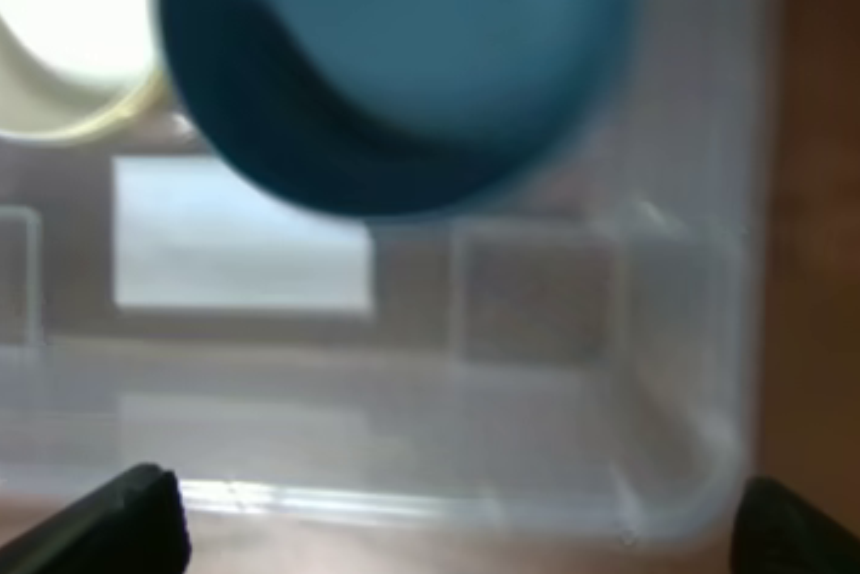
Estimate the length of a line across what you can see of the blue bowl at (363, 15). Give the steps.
True span ~ 16.3 cm
Opposite edges: (159, 15), (632, 15)
Apparent span = 632 - 159 = 473 px
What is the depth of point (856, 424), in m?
0.36
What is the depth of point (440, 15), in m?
0.33
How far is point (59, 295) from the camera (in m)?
0.38
